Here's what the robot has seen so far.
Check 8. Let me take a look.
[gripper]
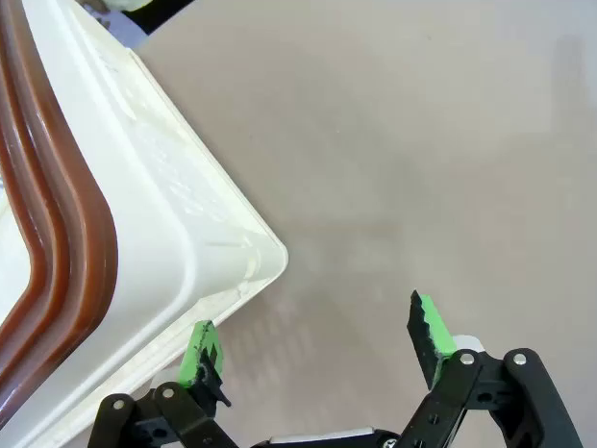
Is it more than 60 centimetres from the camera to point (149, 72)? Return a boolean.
false
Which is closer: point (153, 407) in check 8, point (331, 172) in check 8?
point (153, 407) in check 8
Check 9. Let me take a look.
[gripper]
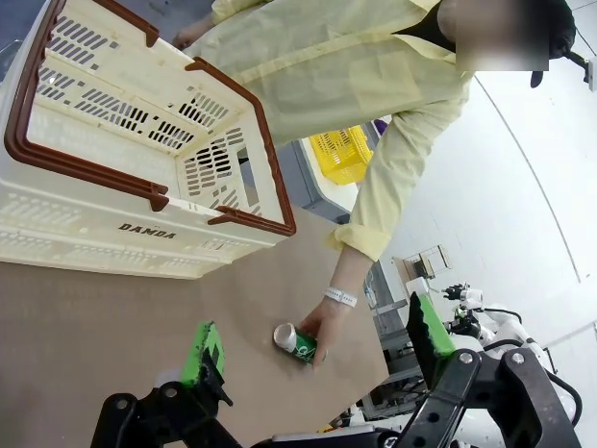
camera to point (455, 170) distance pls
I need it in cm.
426.2 centimetres
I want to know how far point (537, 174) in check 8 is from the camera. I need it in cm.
22.8 centimetres
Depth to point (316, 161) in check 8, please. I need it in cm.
25.3 centimetres
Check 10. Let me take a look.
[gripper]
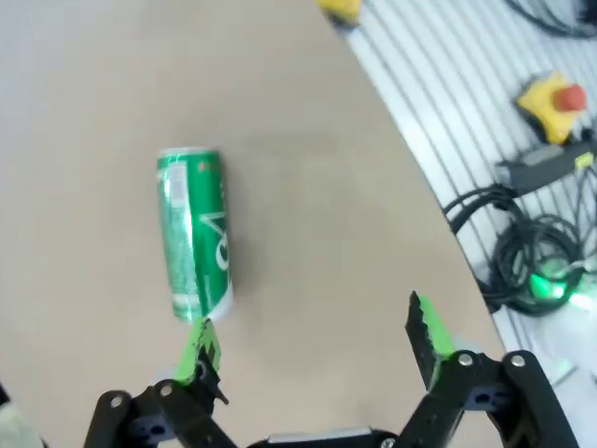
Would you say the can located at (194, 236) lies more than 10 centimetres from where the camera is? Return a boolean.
true
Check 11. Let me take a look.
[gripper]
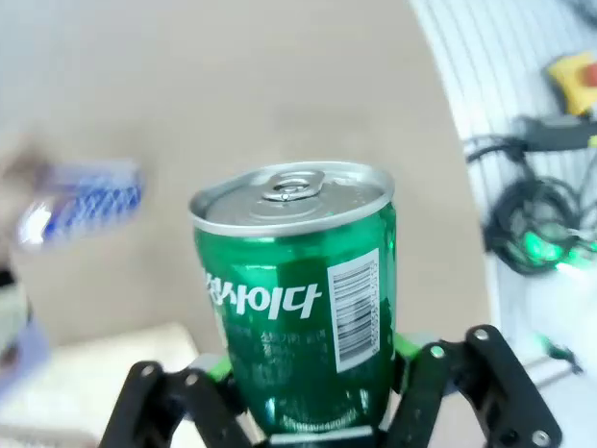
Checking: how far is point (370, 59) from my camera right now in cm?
29.7 centimetres
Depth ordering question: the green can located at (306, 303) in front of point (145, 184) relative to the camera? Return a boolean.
true
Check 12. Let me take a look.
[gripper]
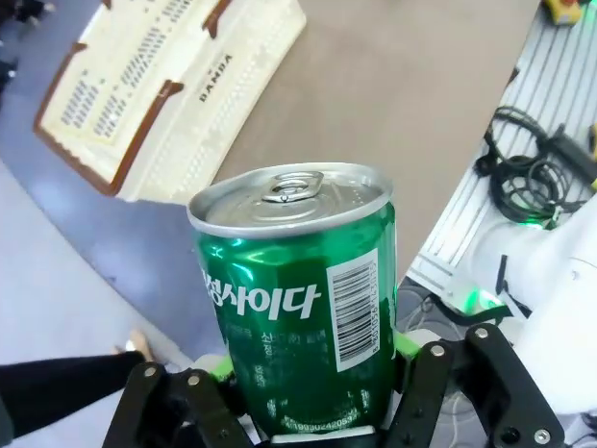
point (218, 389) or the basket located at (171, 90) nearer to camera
point (218, 389)
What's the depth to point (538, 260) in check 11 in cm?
40.9 centimetres
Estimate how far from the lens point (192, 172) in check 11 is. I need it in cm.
33.5 centimetres
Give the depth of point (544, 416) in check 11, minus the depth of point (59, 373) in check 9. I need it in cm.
-23.4 centimetres
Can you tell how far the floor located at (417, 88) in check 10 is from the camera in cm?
41.6 centimetres
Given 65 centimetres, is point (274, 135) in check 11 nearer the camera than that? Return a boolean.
true
